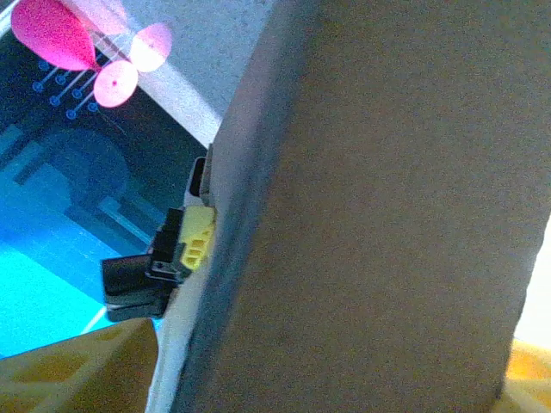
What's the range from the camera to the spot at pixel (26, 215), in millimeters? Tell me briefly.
The camera sees the spot at pixel (26, 215) at a depth of 674 millimeters.

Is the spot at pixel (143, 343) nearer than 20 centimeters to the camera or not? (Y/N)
Y

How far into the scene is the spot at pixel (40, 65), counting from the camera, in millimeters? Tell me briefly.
Measured from the camera, the spot at pixel (40, 65) is 650 millimeters away.

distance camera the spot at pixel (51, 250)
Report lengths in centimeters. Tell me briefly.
From the viewpoint of this photo, the spot at pixel (51, 250) is 69.6 centimeters away.

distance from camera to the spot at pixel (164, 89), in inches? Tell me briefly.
The depth of the spot at pixel (164, 89) is 18.9 inches.

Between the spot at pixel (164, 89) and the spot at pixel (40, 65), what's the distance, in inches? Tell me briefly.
Between the spot at pixel (164, 89) and the spot at pixel (40, 65), the distance is 14.3 inches.

